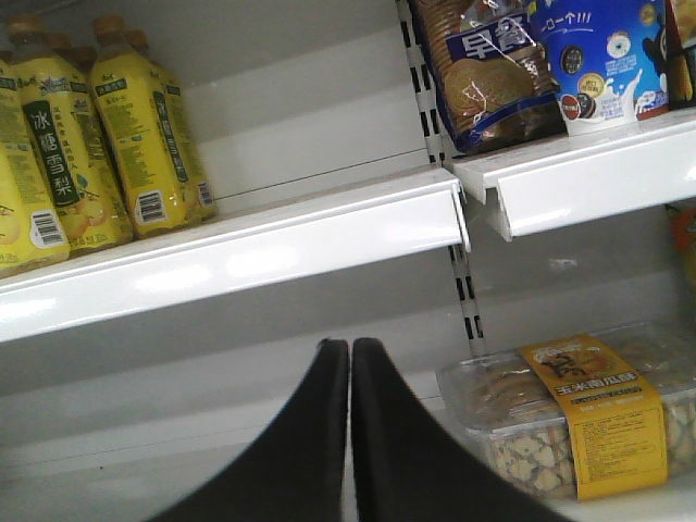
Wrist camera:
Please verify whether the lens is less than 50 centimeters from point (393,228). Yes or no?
yes

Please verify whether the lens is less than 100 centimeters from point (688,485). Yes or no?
yes

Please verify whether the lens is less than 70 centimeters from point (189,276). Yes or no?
yes

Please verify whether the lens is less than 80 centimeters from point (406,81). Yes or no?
yes

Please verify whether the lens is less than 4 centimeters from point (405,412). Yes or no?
no

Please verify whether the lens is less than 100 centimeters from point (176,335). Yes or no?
yes

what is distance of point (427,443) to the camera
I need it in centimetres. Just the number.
7.5

